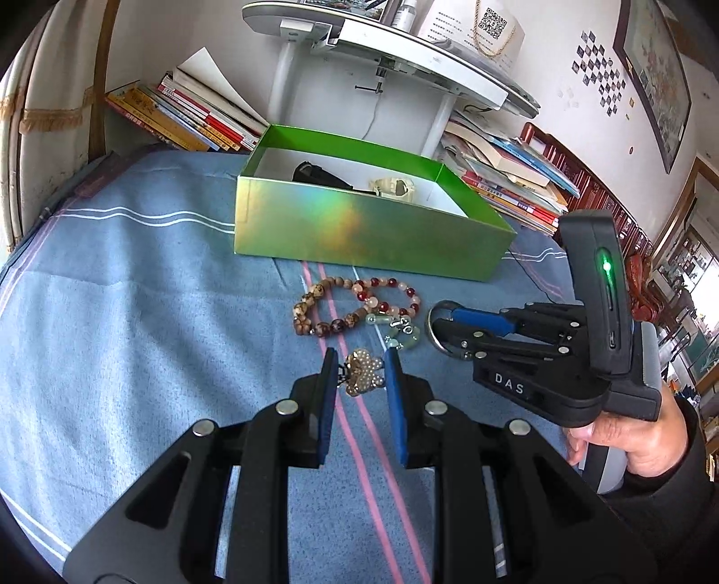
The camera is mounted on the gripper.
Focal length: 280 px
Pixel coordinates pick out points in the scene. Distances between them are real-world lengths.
the spot at (170, 378) ↔ the spot at (327, 497) distance - 11 cm
the spot at (226, 156) ↔ the spot at (471, 133) distance - 44 cm
the spot at (176, 220) ↔ the spot at (271, 386) distance - 20 cm
deeper object, the spot at (226, 156) vs the spot at (170, 378) - The spot at (226, 156)
depth reading for the spot at (271, 386) - 15 cm
